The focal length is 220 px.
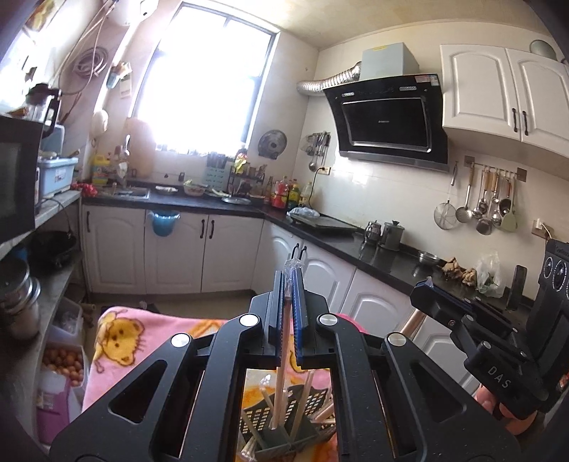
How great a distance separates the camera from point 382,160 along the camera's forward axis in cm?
135.2

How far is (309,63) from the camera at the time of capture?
6.462 feet

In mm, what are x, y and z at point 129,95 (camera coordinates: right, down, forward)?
(-1215, -1030, 1162)

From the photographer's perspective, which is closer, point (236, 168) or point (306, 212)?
point (306, 212)

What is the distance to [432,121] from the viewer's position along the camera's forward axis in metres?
0.911

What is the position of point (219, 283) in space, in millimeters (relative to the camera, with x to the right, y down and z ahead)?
(-470, 416, 1525)

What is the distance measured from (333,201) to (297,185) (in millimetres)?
389

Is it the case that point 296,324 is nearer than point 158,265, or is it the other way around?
point 296,324

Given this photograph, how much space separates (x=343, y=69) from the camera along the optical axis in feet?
5.610

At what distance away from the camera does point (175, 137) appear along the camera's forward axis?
61.72 inches

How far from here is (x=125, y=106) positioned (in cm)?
118.2

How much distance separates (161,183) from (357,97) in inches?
63.41

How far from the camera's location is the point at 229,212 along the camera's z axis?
4.606ft

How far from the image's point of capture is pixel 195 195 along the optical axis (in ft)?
5.087

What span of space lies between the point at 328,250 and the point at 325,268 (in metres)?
0.101

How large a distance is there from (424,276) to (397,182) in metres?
0.740

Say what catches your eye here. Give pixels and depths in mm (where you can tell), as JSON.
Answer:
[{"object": "dark slotted holder", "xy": [287, 440]}, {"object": "pink blanket", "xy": [117, 330], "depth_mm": 383}]

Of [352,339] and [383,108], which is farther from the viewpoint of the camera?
[383,108]
